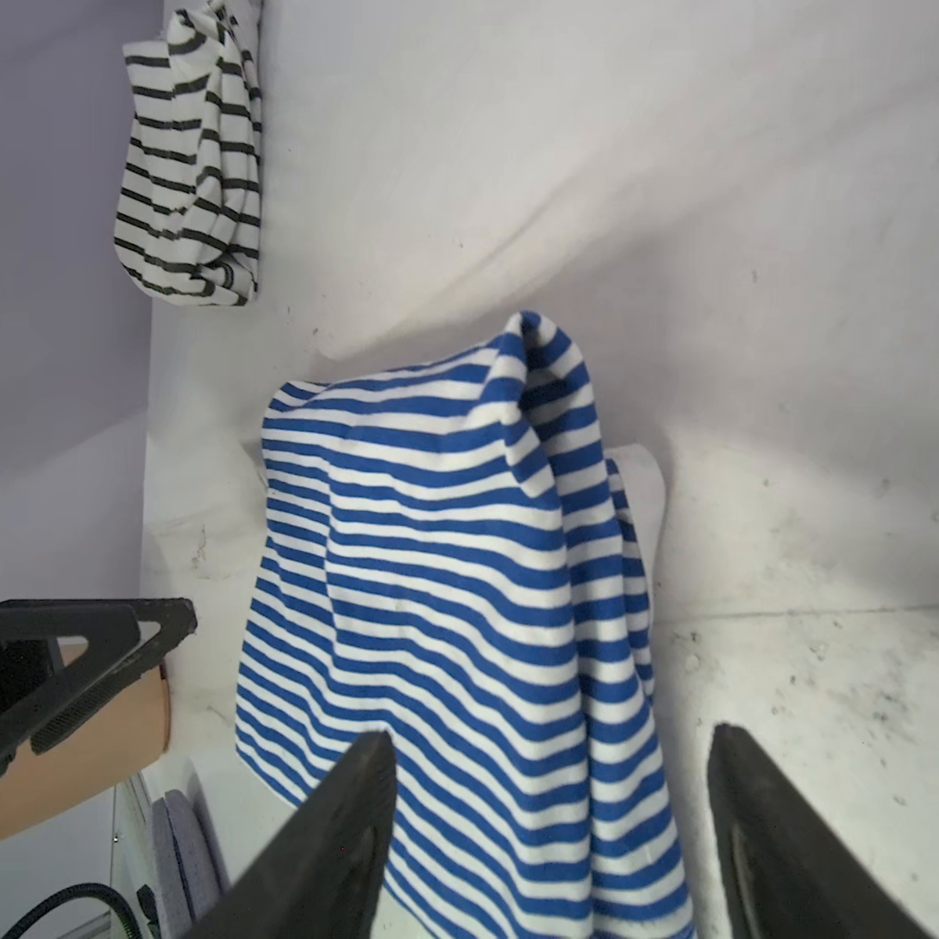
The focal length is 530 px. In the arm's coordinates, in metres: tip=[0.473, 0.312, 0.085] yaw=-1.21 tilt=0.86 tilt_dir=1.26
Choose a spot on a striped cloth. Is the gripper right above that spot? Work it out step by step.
Striped cloth: at (447, 620)
Spot straight below the gripper: (653, 687)
Error right in the picture ~ -0.054 m
Error up in the picture ~ 0.009 m
Picture right, in the arm's axes = (cos(yaw), sin(yaw)) = (cos(-1.21), sin(-1.21)) = (0.353, -0.936)
Picture up, in the arm's axes = (-sin(yaw), cos(yaw)) = (0.936, 0.353)
Move = error right * picture right + error up * picture up = -0.054 * (0.353, -0.936) + 0.009 * (0.936, 0.353) = (-0.011, 0.054) m
Goal = tip + move = (0.473, 0.312) + (-0.011, 0.054) = (0.462, 0.366) m
Length of the move = sqrt((-0.011)**2 + 0.054**2) = 0.055 m
Lined up (within 0.02 m)? 0.055 >= 0.02, so no
